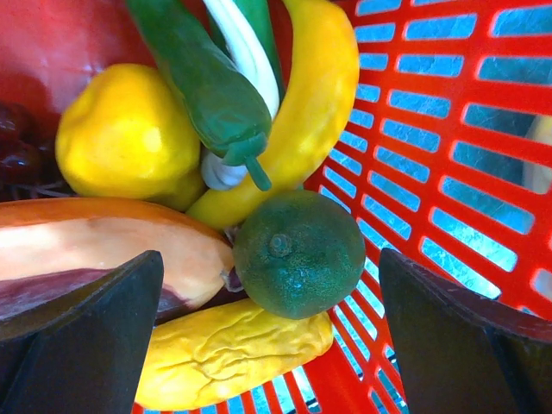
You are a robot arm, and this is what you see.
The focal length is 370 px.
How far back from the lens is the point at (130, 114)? ~16.4 centimeters
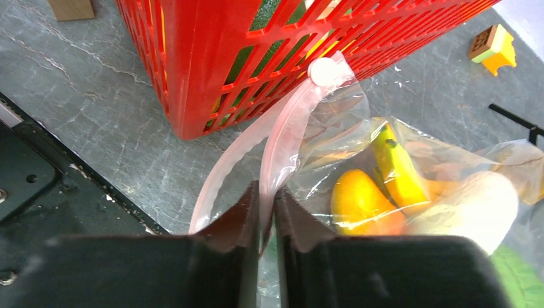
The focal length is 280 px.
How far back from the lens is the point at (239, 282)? ~6.5 centimeters
